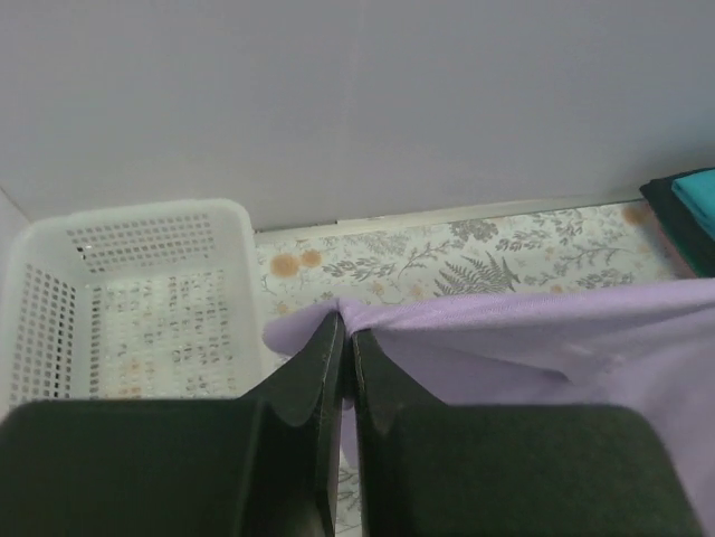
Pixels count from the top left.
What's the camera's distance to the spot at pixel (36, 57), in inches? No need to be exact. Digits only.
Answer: 14
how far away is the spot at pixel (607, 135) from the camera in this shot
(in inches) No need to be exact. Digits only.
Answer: 25
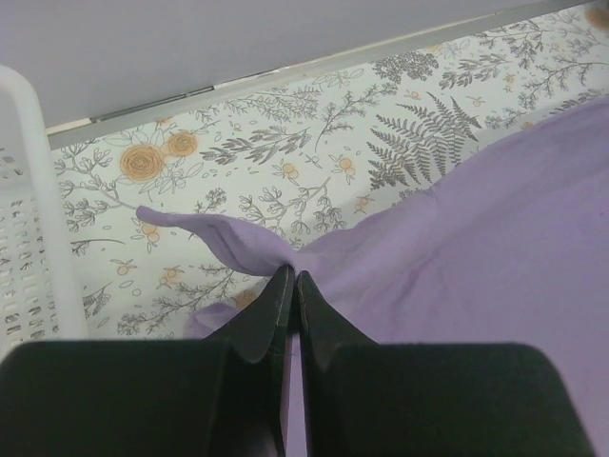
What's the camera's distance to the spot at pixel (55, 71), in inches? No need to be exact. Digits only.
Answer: 12
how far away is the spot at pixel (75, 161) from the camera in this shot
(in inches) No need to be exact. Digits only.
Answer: 13
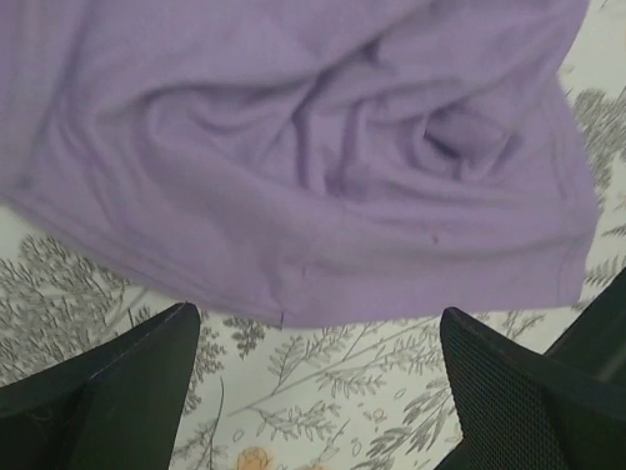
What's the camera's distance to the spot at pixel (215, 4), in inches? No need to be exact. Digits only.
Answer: 8
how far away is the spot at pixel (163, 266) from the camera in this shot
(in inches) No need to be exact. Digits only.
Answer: 8
